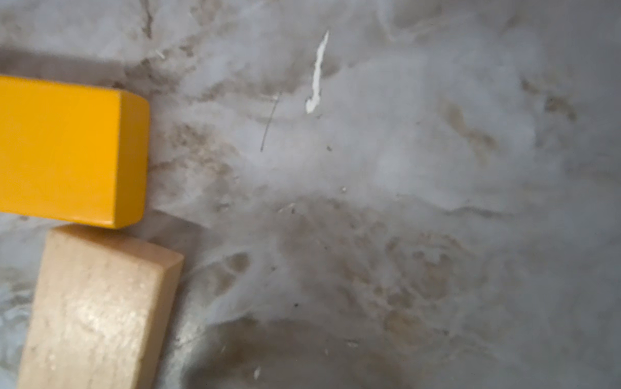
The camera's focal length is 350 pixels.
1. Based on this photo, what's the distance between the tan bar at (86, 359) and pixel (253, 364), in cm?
4.2 cm.
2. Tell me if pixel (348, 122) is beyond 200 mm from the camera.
No.
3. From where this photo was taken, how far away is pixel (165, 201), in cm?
9.1 cm.
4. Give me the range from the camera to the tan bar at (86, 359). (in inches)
3.1 in.
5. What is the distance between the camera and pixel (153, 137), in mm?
90 mm.
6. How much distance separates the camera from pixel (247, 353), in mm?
93 mm.
